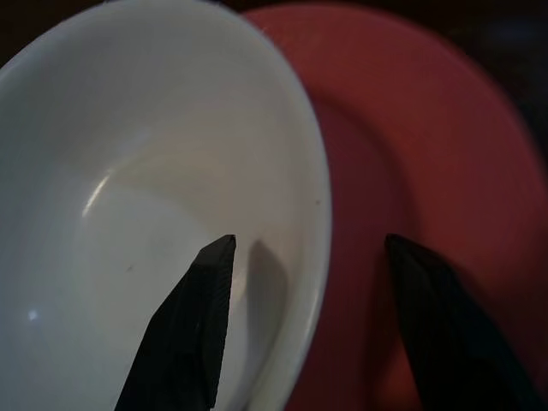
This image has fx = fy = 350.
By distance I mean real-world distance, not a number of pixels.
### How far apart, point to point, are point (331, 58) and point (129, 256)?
About 4.3 inches

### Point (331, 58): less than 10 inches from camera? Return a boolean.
True

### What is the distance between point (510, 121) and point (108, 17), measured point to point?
About 5.0 inches

